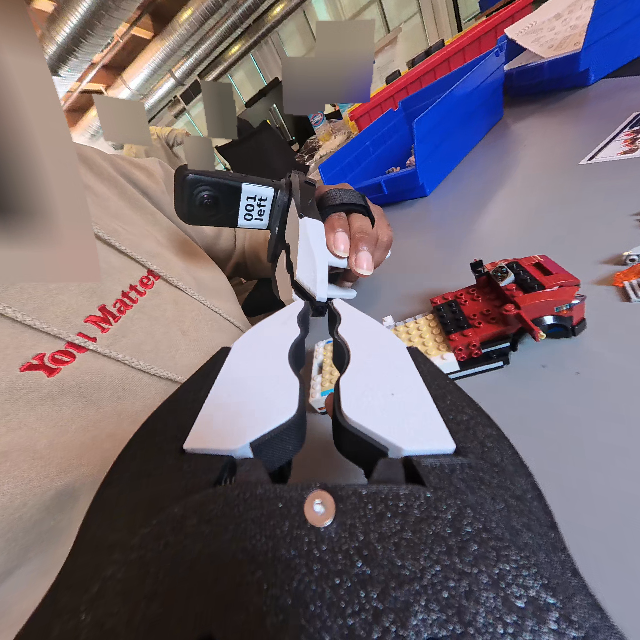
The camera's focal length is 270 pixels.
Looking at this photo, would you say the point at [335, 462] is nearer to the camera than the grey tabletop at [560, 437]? No
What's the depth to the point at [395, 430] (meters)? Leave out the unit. 0.068
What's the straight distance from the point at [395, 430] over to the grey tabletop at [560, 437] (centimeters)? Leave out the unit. 11.9
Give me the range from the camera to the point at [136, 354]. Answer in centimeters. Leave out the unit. 20.7
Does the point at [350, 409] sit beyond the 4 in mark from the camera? No
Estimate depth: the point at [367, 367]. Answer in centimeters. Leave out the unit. 8.7
